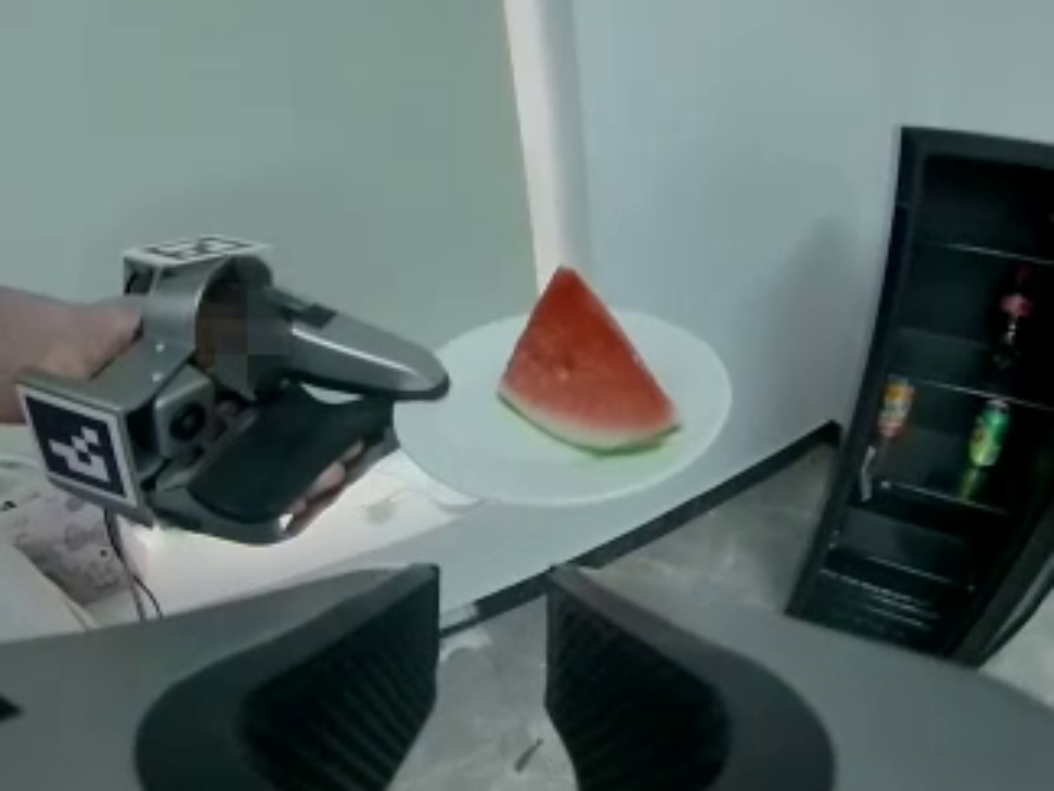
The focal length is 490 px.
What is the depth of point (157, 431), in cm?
16.5
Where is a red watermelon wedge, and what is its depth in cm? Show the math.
Pixel: (577, 372)
Opposite edges: (528, 322), (634, 446)
Span in the image = sqrt((634 - 528)^2 + (446 - 322)^2) = 163 px
True span: about 6.3 cm
Distance = focal length * true span / span in the image = 490 * 6.3 / 163 = 18.9 cm
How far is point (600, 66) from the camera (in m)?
0.725
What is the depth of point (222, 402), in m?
0.214
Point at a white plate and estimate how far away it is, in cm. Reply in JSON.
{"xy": [460, 437], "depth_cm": 20.1}
